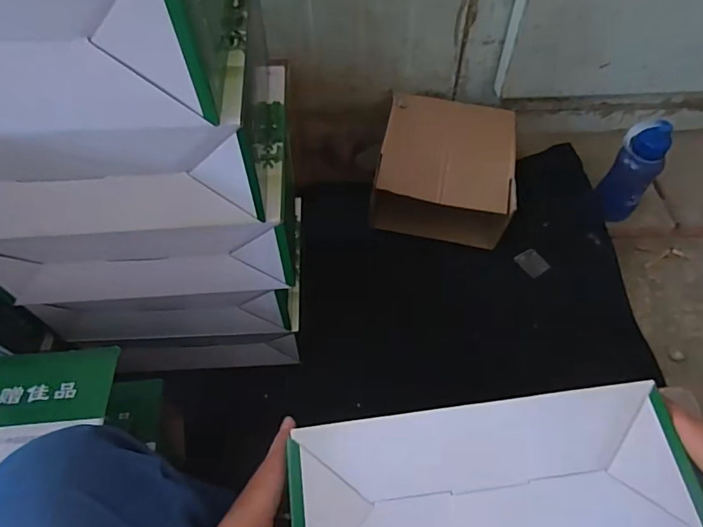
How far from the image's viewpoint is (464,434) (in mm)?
443

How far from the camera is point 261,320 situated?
2.339 feet

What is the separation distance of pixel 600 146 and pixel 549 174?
23.9 cm

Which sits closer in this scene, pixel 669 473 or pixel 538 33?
pixel 669 473

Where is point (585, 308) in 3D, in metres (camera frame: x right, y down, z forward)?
(0.440, 0.085, 0.888)

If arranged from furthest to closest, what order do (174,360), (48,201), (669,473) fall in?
1. (174,360)
2. (48,201)
3. (669,473)

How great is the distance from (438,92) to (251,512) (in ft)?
2.911

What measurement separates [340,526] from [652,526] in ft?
0.851

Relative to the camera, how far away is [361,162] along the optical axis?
43.05 inches

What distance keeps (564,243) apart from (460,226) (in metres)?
0.211

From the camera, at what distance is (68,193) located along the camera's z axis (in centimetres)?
50.1

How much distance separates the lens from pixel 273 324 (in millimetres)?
722

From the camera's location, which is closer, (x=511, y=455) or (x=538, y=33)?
(x=511, y=455)

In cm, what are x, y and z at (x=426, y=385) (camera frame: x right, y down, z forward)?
(12.7, 20.6, 80.5)

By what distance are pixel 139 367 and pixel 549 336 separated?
2.350 ft

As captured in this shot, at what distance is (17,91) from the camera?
0.416 metres

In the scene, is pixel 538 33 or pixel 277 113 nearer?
pixel 277 113

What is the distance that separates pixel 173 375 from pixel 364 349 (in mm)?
321

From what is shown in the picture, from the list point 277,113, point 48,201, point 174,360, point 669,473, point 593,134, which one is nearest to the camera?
point 669,473

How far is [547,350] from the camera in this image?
2.813 ft

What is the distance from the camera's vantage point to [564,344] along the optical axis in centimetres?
85.6

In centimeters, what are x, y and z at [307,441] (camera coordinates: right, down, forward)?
(-4.0, 16.4, 44.4)

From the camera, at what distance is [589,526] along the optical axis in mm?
398
